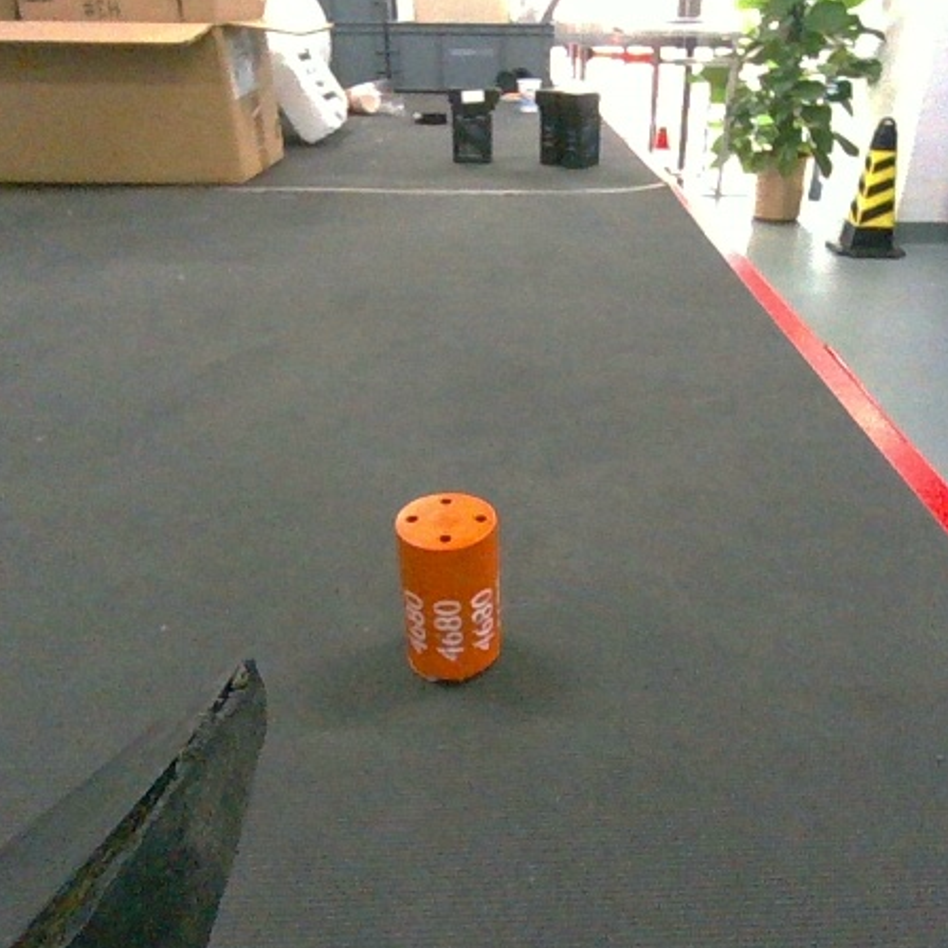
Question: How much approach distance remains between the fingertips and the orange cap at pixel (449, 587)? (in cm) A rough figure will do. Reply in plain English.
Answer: Measured along the approach axis, the fingertips are short of the orange cap at pixel (449, 587) by 21 cm.

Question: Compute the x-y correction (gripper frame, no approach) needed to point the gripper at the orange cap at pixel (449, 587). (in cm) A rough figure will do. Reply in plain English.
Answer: In the gripper's own frame, pointing the fingers straight at the orange cap at pixel (449, 587) calls for a shift of 5 cm to the left and 16 cm down.

